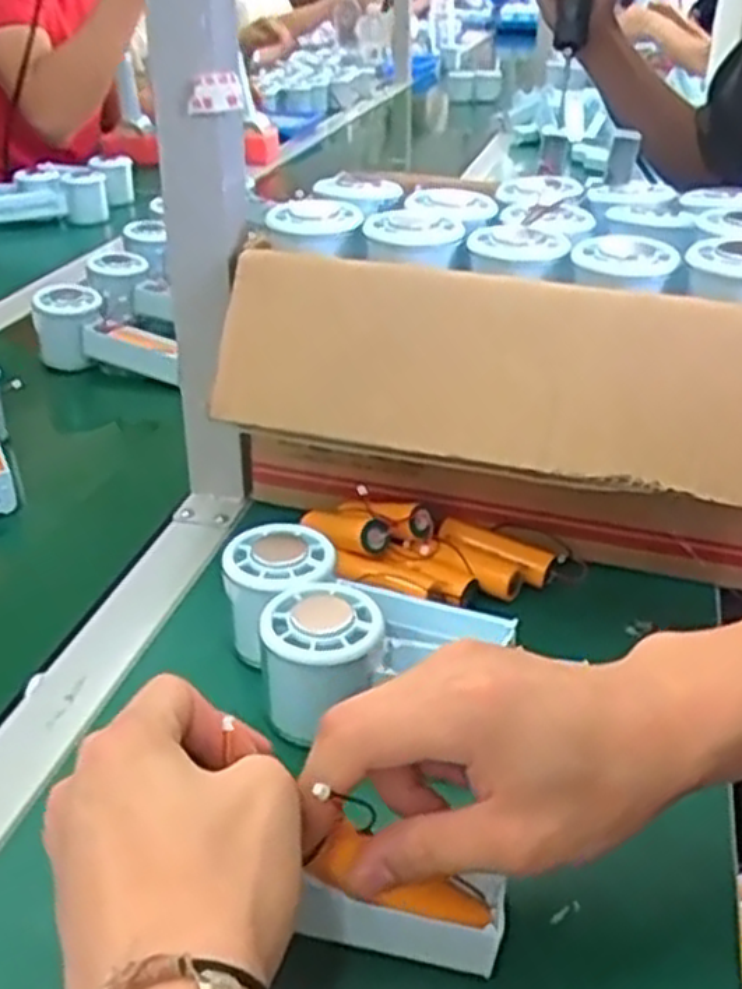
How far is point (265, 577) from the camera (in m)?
0.489
